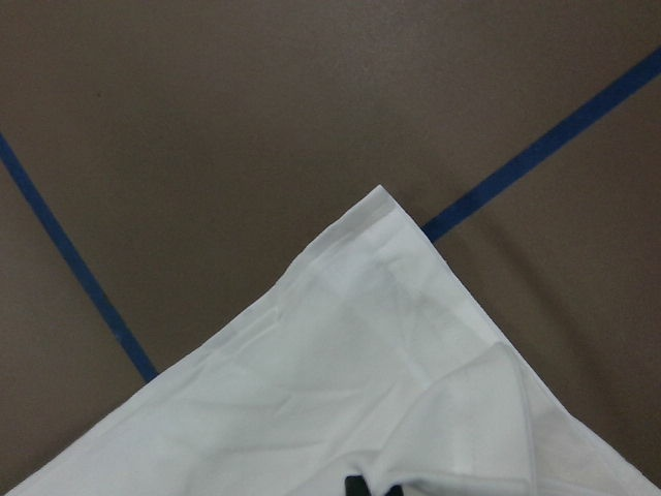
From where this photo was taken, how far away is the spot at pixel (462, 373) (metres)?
0.213 metres.
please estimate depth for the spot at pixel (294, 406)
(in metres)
0.249 metres.
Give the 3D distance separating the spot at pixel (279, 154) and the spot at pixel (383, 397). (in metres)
0.137 metres.
